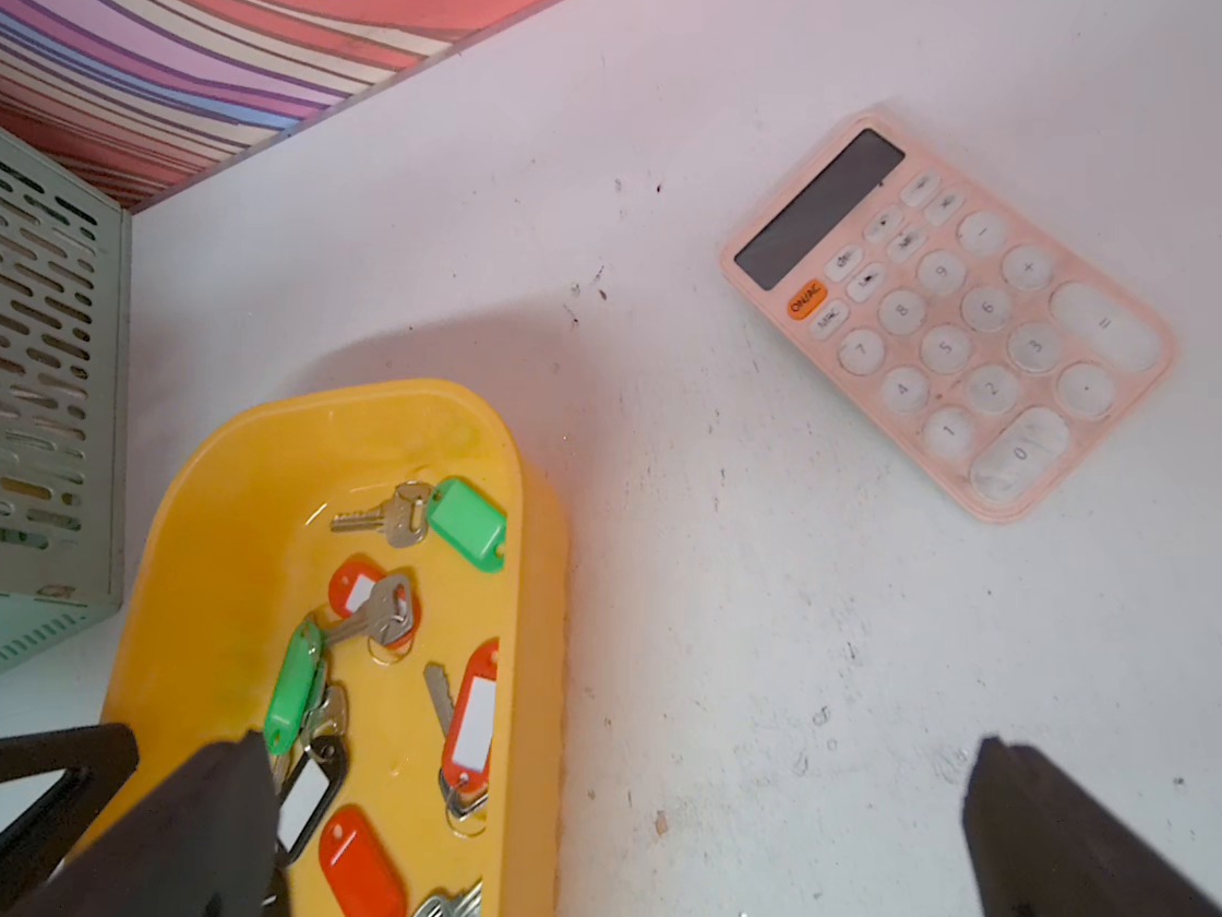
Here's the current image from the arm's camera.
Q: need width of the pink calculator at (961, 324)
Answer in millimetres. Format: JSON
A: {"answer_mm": 90}
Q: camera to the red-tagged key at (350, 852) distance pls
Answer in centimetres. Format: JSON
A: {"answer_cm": 28.2}
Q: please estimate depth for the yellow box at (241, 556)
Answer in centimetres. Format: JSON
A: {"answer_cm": 32.6}
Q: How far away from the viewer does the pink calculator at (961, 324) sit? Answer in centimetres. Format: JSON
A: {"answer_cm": 26.4}
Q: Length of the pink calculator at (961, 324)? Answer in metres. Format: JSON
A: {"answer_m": 0.147}
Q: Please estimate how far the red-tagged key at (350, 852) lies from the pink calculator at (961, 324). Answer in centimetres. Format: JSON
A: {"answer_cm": 29.6}
